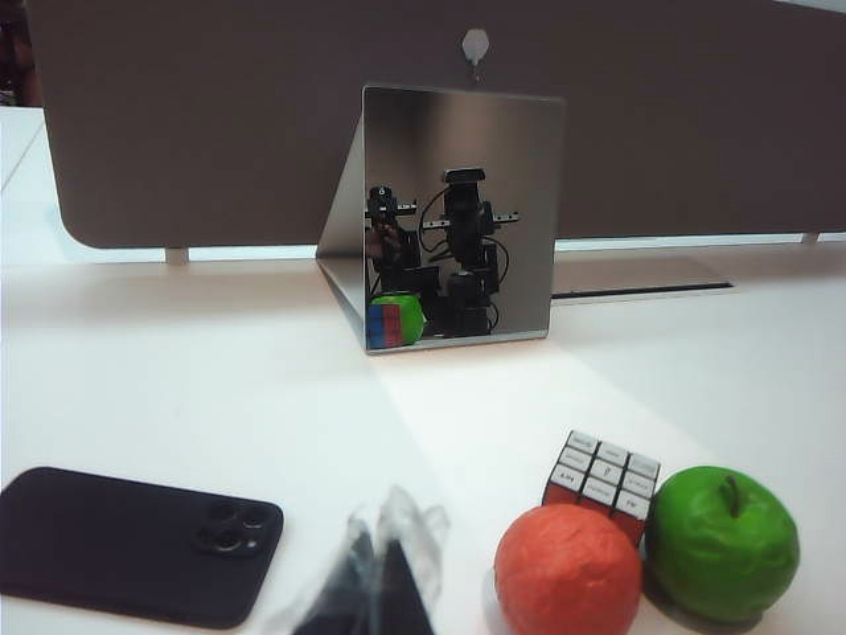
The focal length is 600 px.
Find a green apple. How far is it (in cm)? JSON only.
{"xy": [721, 536], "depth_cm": 31.4}
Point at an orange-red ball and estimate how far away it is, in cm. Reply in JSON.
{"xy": [565, 568], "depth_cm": 28.2}
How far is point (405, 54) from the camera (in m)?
0.63
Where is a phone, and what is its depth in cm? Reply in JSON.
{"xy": [142, 549], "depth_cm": 32.5}
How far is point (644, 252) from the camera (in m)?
0.88
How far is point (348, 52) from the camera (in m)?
0.60
